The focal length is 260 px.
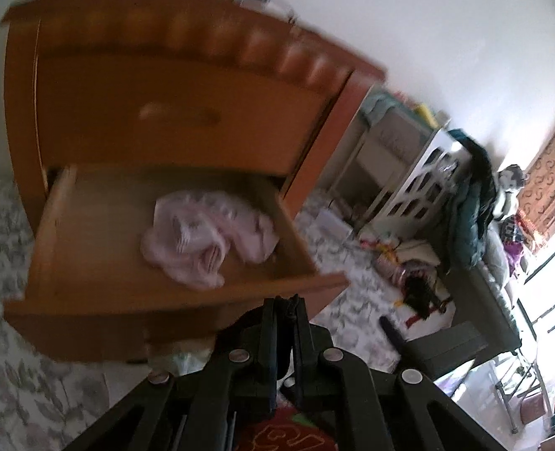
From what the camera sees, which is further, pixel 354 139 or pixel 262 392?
pixel 354 139

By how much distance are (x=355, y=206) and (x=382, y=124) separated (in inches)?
15.13

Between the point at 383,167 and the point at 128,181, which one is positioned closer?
the point at 128,181

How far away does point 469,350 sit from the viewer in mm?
124

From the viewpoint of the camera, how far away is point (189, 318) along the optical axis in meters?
0.219

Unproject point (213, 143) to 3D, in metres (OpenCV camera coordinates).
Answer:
(-0.083, -0.108, 0.317)

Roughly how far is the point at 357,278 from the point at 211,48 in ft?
2.207

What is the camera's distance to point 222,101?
276mm

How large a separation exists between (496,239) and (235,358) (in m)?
1.774

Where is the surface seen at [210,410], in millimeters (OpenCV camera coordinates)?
(-17, 46, 50)

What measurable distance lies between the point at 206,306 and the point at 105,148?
22.9 centimetres

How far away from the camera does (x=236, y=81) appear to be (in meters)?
0.263

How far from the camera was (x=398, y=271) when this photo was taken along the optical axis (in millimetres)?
757

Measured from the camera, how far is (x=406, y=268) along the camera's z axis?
0.797 metres

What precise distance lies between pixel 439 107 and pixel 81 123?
1.222m

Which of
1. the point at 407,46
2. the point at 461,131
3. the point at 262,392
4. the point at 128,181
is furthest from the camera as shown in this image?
the point at 461,131

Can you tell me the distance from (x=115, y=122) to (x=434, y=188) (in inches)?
38.91

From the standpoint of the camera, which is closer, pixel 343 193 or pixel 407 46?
pixel 407 46

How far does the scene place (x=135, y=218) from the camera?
1.161ft

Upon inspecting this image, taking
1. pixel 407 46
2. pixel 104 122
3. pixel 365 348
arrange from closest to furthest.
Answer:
pixel 104 122 → pixel 365 348 → pixel 407 46

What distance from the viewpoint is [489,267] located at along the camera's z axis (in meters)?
1.091

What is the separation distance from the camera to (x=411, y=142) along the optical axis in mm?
675

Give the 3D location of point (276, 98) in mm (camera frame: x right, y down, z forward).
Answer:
(-2, -162, 298)
